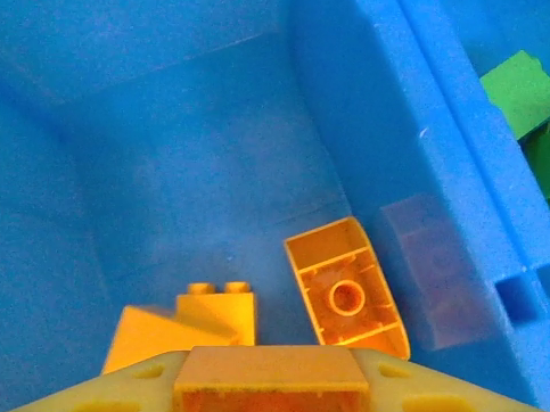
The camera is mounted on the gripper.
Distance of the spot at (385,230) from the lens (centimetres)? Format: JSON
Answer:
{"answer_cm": 17.0}
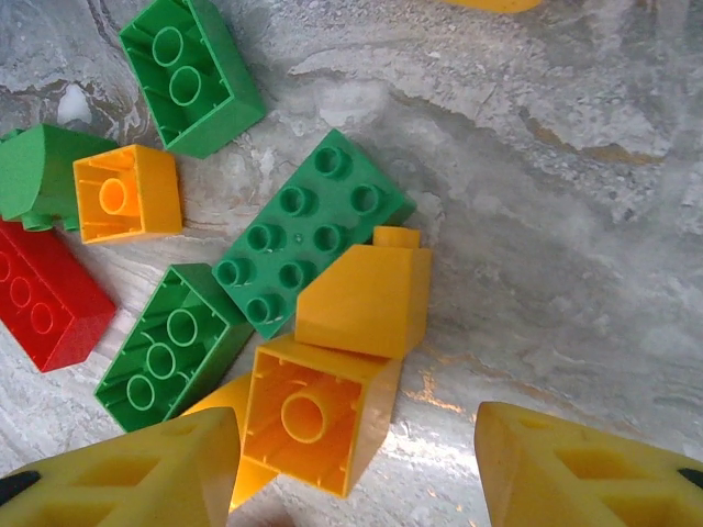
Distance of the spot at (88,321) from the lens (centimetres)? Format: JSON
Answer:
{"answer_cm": 17.0}
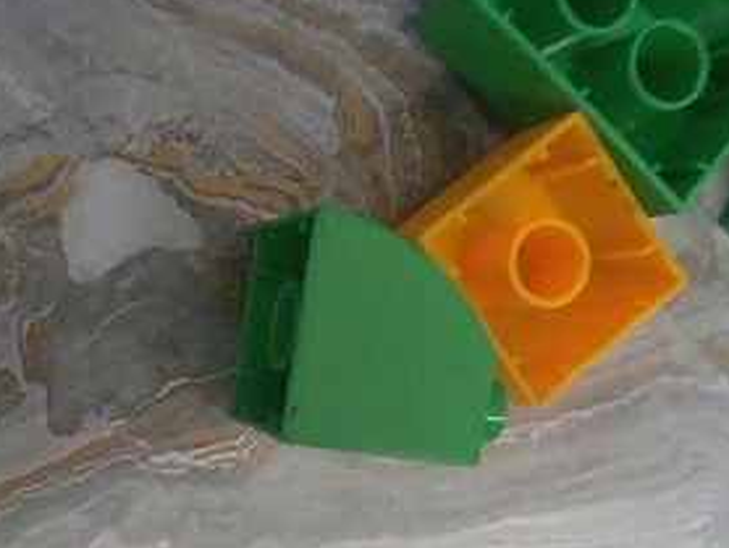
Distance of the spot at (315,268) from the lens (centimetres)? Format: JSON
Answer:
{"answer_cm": 13.6}
